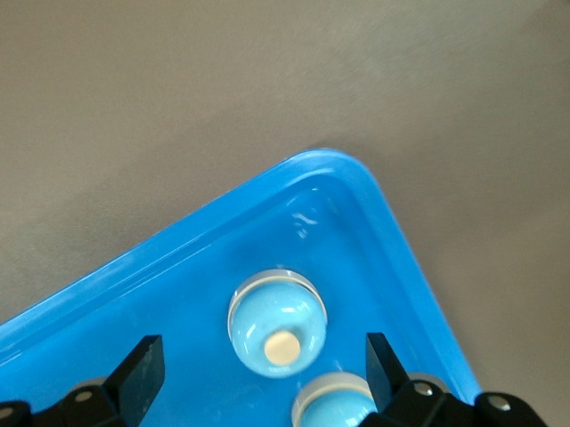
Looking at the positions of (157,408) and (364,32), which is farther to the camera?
(157,408)

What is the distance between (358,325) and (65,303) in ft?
0.598

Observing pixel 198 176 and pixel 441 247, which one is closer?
pixel 198 176

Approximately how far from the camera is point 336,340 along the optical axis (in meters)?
0.241

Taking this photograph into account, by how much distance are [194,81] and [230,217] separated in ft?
0.286

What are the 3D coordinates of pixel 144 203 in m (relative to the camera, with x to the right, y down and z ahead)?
(-0.089, -0.007, 0.215)

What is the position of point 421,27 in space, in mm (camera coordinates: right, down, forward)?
(85, -119, 216)

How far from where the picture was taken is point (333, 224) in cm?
22.7

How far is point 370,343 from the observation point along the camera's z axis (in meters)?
0.137

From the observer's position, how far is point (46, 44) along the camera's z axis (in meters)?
0.196

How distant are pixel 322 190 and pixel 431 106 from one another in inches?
3.58

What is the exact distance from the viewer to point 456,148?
230mm

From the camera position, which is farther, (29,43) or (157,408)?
(157,408)

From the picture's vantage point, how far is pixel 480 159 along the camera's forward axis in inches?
9.19

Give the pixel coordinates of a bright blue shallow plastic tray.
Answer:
(134,276)

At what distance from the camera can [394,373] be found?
0.378 feet

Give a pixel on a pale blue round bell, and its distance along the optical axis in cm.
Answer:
(277, 323), 19.2 cm

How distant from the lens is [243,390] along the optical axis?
0.789 feet

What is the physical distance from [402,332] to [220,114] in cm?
19.2
